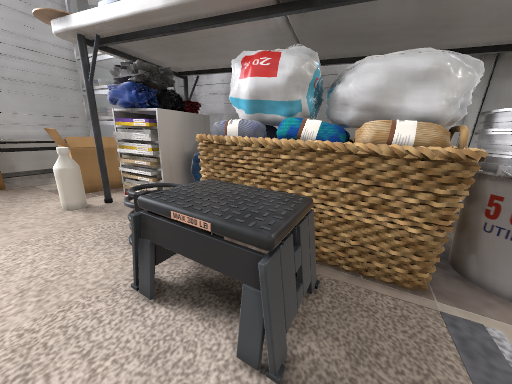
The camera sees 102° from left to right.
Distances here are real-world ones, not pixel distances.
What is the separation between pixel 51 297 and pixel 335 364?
22.47 inches

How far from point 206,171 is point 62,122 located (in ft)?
5.213

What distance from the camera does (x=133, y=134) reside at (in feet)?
2.815

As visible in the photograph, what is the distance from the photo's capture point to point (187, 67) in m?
1.172

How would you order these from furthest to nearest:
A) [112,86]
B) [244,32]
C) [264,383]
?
[112,86]
[244,32]
[264,383]

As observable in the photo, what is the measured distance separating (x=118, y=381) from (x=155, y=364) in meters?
0.048

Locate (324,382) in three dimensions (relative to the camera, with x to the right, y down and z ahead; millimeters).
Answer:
(102, 283, 305)

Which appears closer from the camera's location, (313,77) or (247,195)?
(247,195)

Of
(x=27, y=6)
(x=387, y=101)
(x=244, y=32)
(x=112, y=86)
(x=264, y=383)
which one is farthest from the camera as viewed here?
(x=27, y=6)

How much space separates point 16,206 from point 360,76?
1.407m

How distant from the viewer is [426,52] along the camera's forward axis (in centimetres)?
49.3

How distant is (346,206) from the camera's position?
516 mm

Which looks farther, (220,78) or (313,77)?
(220,78)

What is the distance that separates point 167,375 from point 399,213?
53.6 centimetres

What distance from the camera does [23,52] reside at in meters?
1.317

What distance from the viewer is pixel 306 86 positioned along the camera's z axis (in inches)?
23.73

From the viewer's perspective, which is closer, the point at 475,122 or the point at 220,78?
the point at 475,122

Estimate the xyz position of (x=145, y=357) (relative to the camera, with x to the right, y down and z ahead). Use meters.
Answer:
(-0.176, 0.264, 0.328)

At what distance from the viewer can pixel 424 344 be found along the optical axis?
14.49 inches

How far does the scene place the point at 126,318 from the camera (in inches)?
15.50

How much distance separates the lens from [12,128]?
1.329 metres

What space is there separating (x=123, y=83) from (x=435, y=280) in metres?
1.240

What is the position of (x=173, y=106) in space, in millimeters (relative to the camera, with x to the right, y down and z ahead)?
(-370, -384, 924)
